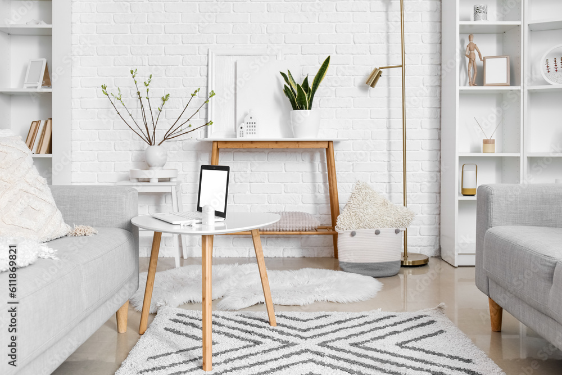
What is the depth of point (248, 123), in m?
3.15
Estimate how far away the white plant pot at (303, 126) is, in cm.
305.9
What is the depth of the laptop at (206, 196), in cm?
173.2
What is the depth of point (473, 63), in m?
3.06
